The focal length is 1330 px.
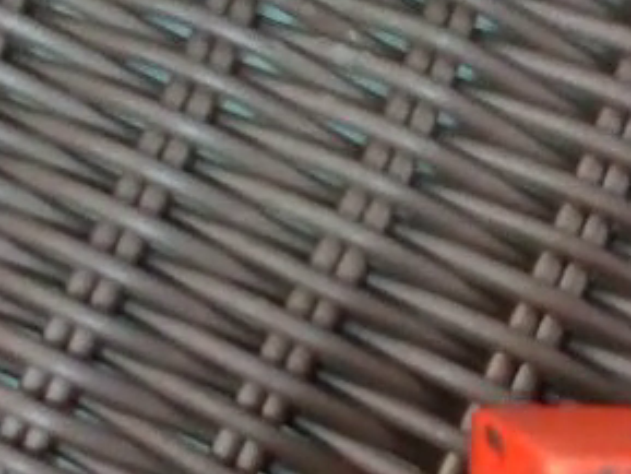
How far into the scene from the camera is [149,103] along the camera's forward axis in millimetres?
145

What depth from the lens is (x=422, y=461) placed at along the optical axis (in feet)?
0.457

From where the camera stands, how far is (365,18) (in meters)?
0.146

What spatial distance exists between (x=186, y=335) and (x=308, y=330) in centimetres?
1.3

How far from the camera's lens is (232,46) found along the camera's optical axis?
146 millimetres

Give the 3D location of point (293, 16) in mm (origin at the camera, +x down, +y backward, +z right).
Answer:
(-25, -147, -2)

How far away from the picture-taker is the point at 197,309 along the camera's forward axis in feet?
0.467

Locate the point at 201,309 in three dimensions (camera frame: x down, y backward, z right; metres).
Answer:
(0.008, -0.142, -0.012)

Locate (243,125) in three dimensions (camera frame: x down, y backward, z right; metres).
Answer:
(-0.012, -0.145, -0.008)

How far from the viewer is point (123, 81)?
0.147 m

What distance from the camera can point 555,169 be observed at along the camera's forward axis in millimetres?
142

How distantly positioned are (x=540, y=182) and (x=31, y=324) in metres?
0.056

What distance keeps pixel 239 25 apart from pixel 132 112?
0.015m

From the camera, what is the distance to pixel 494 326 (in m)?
0.140

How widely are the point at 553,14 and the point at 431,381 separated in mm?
42

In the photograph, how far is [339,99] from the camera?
14.5cm

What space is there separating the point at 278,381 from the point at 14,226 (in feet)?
0.110

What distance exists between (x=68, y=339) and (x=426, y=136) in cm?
4.4
